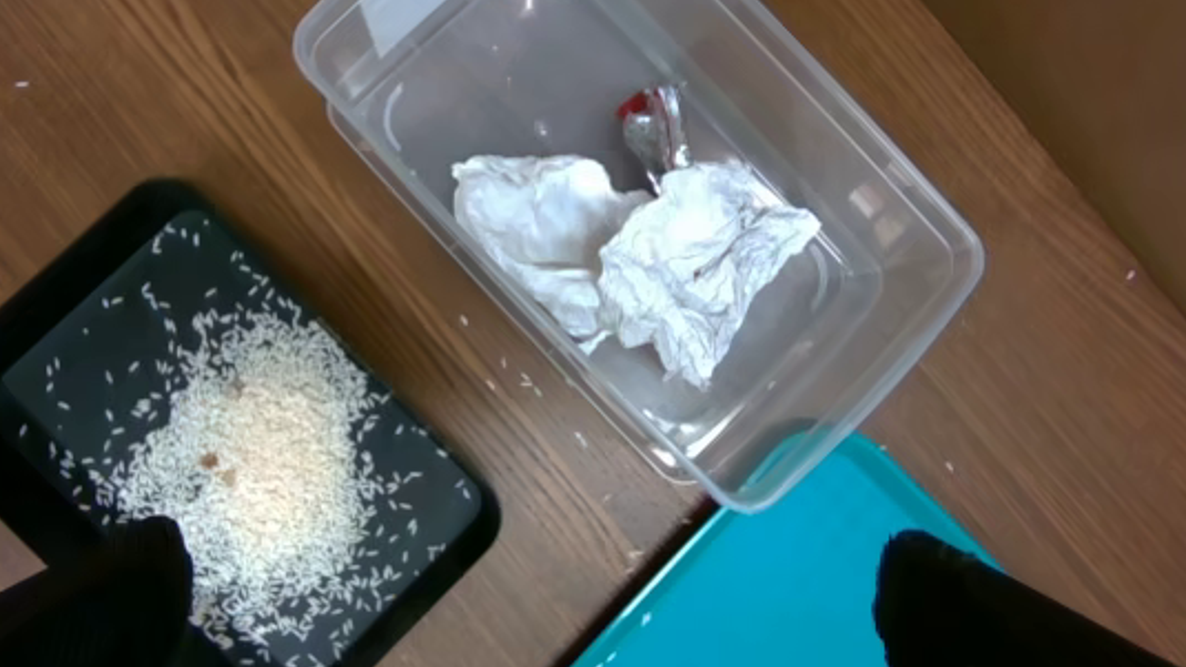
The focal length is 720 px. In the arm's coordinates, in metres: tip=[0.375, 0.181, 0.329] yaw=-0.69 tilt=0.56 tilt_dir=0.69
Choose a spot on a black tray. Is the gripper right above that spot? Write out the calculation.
Black tray: pixel (69, 346)
Where the gripper would land: (466, 409)
Error right in the image ≈ -0.224 m
Error up in the image ≈ 0.033 m
Image right, in the arm's axes = (cos(yaw), sin(yaw)) = (cos(-0.69), sin(-0.69)) = (0.771, -0.637)
Image up, in the arm's axes = (-sin(yaw), cos(yaw)) = (0.637, 0.771)
Move = error right × image right + error up × image up = -0.224 × (0.771, -0.637) + 0.033 × (0.637, 0.771) = (-0.152, 0.168) m
New position = tip + move = (0.375, 0.181) + (-0.152, 0.168) = (0.223, 0.349) m
Distance to move = √((-0.152)² + 0.168²) = 0.227 m
Lined up (within 0.02 m)? 0.227 ≥ 0.02, so no
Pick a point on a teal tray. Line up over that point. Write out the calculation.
Teal tray: pixel (748, 621)
Where the gripper would land: (466, 409)
Error right in the image ≈ 0.171 m
Error up in the image ≈ -0.125 m
Image right, in the arm's axes = (cos(yaw), sin(yaw)) = (cos(-0.69), sin(-0.69)) = (0.771, -0.637)
Image up, in the arm's axes = (-sin(yaw), cos(yaw)) = (0.637, 0.771)
Move = error right × image right + error up × image up = 0.171 × (0.771, -0.637) + (-0.125) × (0.637, 0.771) = (0.052, -0.205) m
New position = tip + move = (0.375, 0.181) + (0.052, -0.205) = (0.427, -0.024) m
Distance to move = √(0.052² + (-0.205)²) = 0.211 m
Lined up to begin with (within 0.02 m)? 0.211 ≥ 0.02, so no
